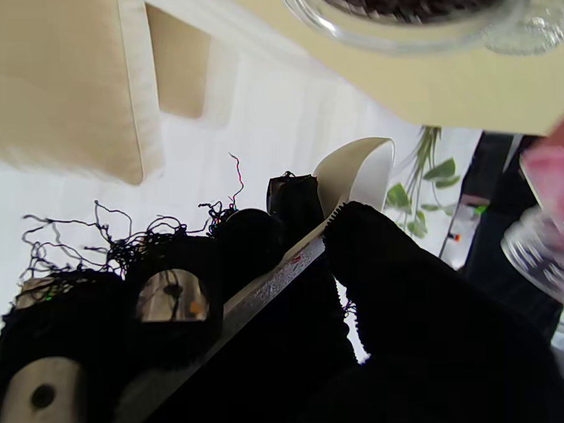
Q: Check which of the spot at (231, 96) and the spot at (65, 45) is farther from the camera.
A: Depth comparison of the spot at (231, 96) and the spot at (65, 45): the farther is the spot at (231, 96).
Q: Check which of the spot at (147, 283) and the spot at (406, 104) is farther from the camera.
A: Depth comparison of the spot at (147, 283) and the spot at (406, 104): the farther is the spot at (406, 104).
Q: Check which of the spot at (283, 199) and the spot at (169, 385) is farther from the camera.
A: Depth comparison of the spot at (283, 199) and the spot at (169, 385): the farther is the spot at (283, 199).
Q: Give an estimate of the distance between the spot at (406, 104) and the spot at (169, 385). A rough figure will do.
A: The spot at (169, 385) lies at a distance from the spot at (406, 104) of about 77 centimeters.
Q: In this picture, how far from the camera is the spot at (563, 59)? A rough figure will do.
A: In this image, the depth of the spot at (563, 59) is roughly 43 centimeters.
Q: Measure the spot at (65, 45) to the spot at (147, 283), straight line. A rough figure will do.
A: Taking depth into account, the spot at (65, 45) and the spot at (147, 283) are 37 centimeters apart.
Q: How far do you reckon the spot at (231, 96) is from the spot at (563, 59)? A rough figure will do.
A: Measured point to point, the spot at (231, 96) and the spot at (563, 59) are 40 centimeters apart.
